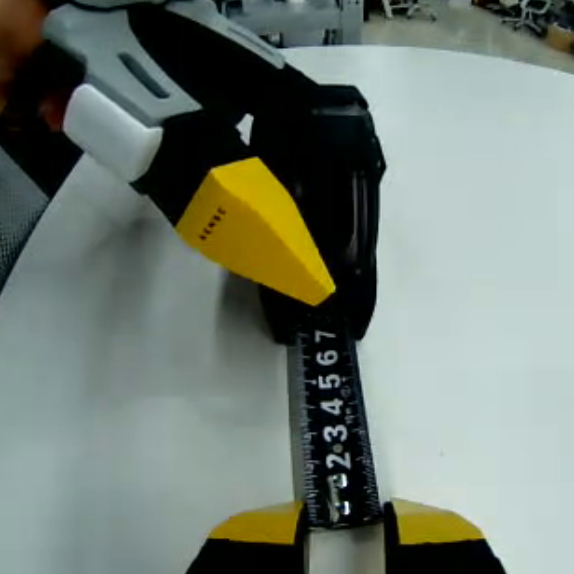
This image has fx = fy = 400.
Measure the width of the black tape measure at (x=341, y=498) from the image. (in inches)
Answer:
The black tape measure at (x=341, y=498): about 0.9 in.
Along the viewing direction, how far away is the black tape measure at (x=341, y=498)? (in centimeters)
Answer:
About 11.6 cm.
